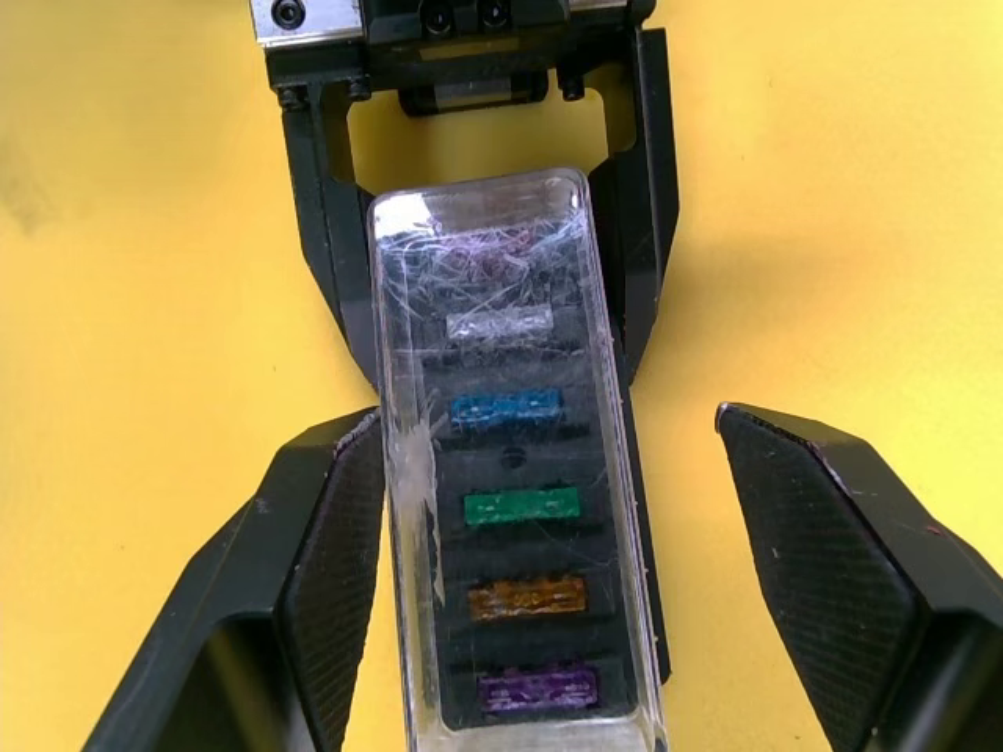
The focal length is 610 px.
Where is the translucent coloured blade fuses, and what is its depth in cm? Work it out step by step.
Pixel: (524, 506)
Endpoints: (465, 511), (579, 501)
Span in the image = sqrt((579 - 465)**2 + (511 - 501)**2) = 114 px
True span ~ 2.0 cm
Depth = focal length * true span / span in the image = 610 * 2.0 / 114 = 10.7 cm
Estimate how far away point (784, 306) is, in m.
0.148
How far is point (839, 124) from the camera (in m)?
0.157
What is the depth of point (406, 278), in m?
0.114
